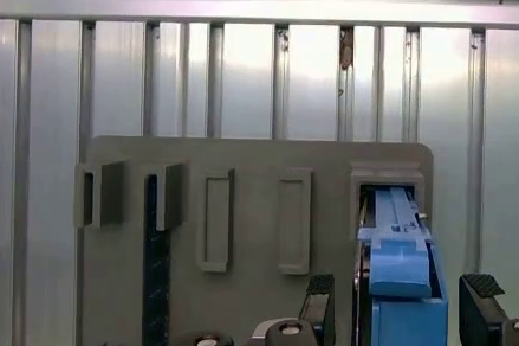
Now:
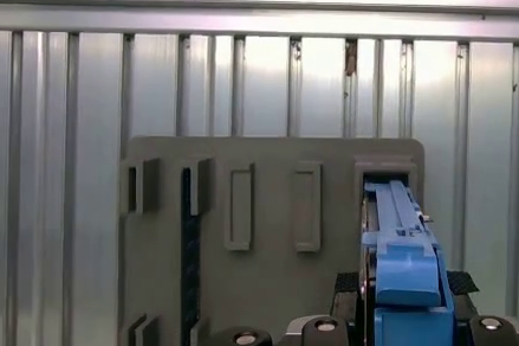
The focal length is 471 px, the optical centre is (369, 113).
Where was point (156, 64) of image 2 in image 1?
[121, 56]
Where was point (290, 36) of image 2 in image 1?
[275, 23]
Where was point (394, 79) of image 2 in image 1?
[396, 74]
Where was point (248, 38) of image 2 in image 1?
[227, 26]
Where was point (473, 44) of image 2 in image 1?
[489, 32]
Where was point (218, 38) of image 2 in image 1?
[192, 26]
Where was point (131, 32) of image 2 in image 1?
[92, 19]
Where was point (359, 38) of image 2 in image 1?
[356, 25]
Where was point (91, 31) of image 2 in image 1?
[45, 18]
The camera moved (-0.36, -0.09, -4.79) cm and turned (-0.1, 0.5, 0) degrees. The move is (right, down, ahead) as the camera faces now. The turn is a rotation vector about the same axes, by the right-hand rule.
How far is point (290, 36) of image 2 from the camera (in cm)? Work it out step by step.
Same point in image 1: (275, 23)
Lens distortion: small
With the camera's turn undone = (275, 23) rotated by (0.1, -0.5, 0) degrees = (271, 22)
Shift in x = 271 - 290 = -19 px
Pixels from centre = 271 - 369 = -98 px
Depth = (focal length * move right - pixels from centre * move ahead) / shift = (471 * (-0.36) - (-98) * (-4.79)) / (-19) = (-169.56 - 469.42) / (-19) = -638.98 / (-19) = 33.6 cm
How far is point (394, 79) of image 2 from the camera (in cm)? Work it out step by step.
Same point in image 1: (396, 74)
Lens distortion: small
With the camera's turn undone = (396, 74) rotated by (0.1, -0.5, 0) degrees = (392, 73)
Shift in y = 73 - 79 = -6 px, too small to triangulate
Estimated depth: about 33.4 cm
